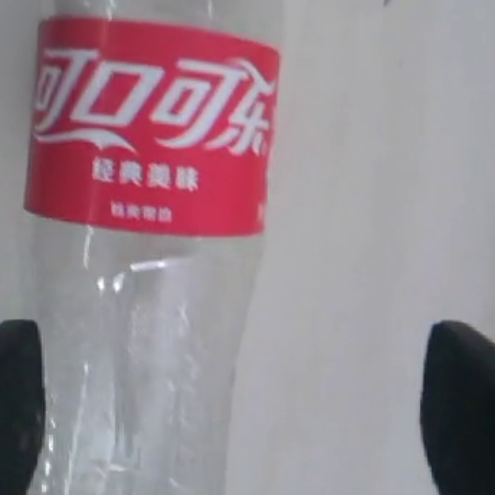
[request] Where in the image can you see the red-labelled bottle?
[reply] 150,148
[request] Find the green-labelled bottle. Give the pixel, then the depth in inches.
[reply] not found
